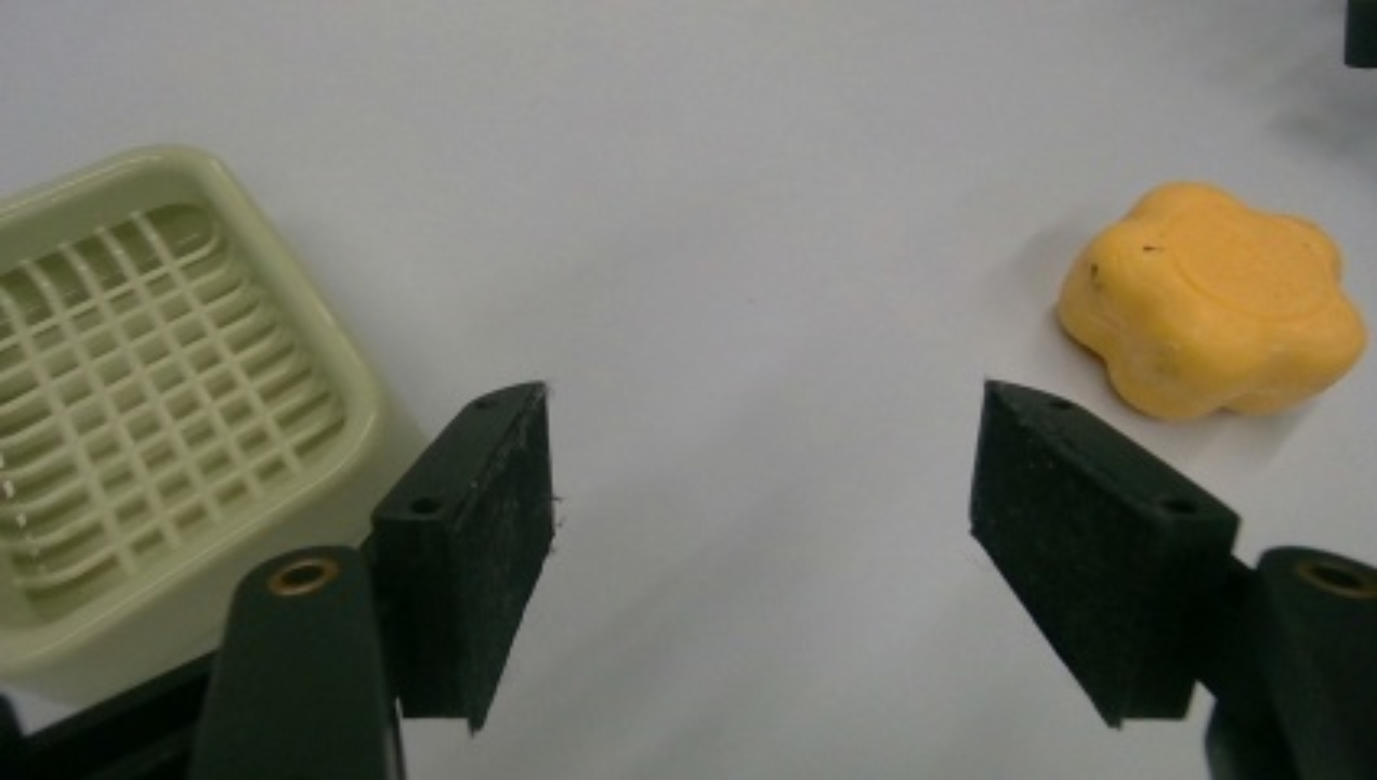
Is less or more of the soap found on the photo's left half than on its right half? Answer: less
Compared with the spot now at the image centre, does the soap slip out of the picture earlier or later when the camera turns right? Answer: later
